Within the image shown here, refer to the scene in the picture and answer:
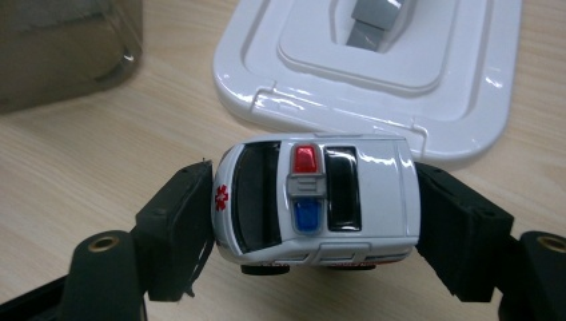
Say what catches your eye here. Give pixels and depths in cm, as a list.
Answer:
- toy ambulance (317, 201): 7.3 cm
- white lid (374, 74): 16.3 cm

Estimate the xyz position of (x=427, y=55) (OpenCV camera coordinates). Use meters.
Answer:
(0.084, -0.060, 0.166)

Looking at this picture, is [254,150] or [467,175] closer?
[254,150]

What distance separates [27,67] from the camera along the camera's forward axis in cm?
19.8

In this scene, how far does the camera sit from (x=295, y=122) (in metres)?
0.158

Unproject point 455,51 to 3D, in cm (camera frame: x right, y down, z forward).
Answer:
(10.3, -6.4, 17.0)

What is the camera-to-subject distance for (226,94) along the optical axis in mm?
165

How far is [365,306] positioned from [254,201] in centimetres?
8.6

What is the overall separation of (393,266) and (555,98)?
13.6 cm

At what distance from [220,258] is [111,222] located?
63 mm

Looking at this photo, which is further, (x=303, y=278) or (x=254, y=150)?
(x=303, y=278)

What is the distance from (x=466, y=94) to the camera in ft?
0.528

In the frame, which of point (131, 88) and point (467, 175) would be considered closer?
point (467, 175)

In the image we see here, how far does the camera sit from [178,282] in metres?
0.068

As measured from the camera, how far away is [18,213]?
0.159 m

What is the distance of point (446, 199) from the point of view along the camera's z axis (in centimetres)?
7.4

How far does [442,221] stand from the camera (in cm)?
7.6

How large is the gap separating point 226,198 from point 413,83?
12.9 centimetres
